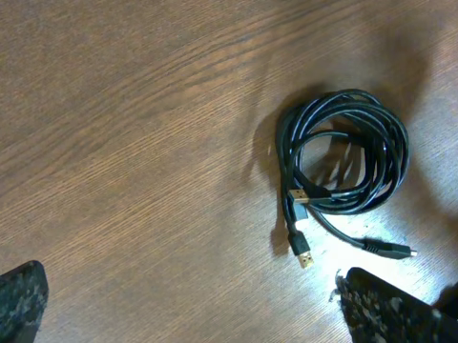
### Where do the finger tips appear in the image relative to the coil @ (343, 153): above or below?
below

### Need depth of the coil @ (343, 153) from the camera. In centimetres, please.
30.7

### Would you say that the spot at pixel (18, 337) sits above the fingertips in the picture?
no

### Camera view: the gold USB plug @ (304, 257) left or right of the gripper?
right

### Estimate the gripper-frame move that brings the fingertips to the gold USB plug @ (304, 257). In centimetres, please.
9.4 right, 12.0 down and 14.6 forward

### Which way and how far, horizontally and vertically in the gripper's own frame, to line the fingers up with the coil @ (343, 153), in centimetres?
14.3 right and 4.7 down

